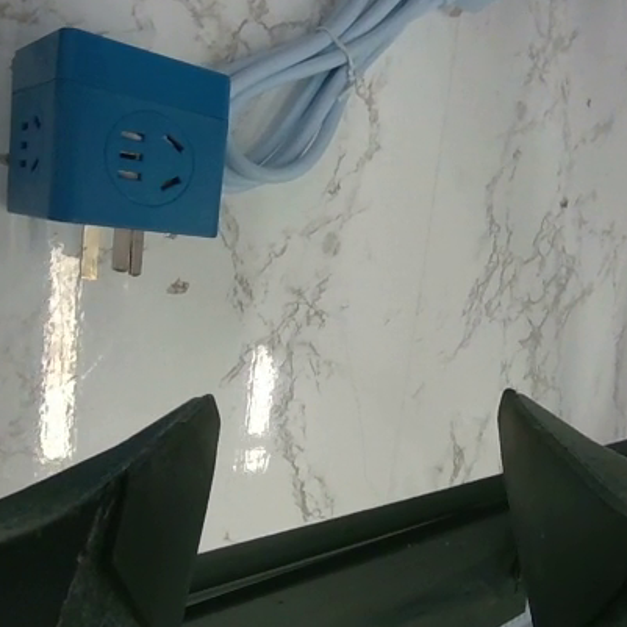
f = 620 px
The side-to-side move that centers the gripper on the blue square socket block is 76mm to the left.
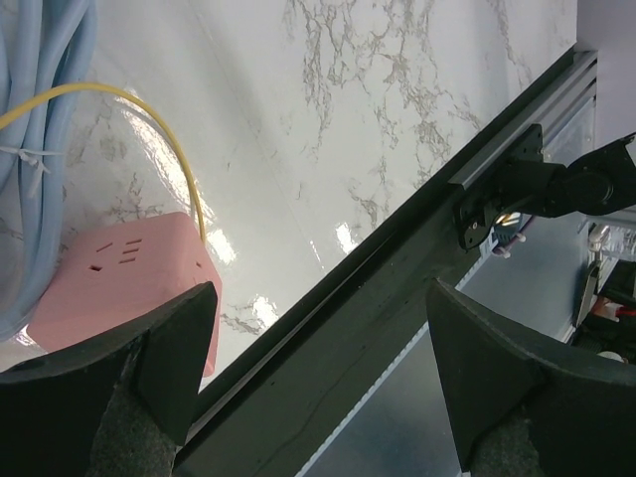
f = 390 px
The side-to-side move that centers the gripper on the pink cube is 85mm to the left.
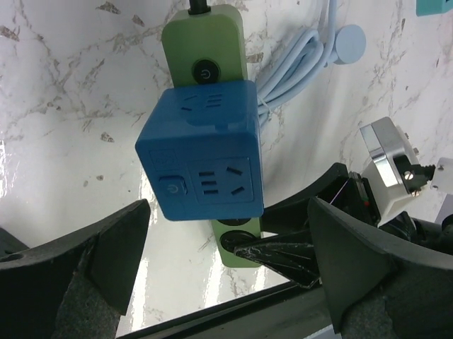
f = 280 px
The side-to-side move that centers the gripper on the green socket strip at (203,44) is 13mm to the left.
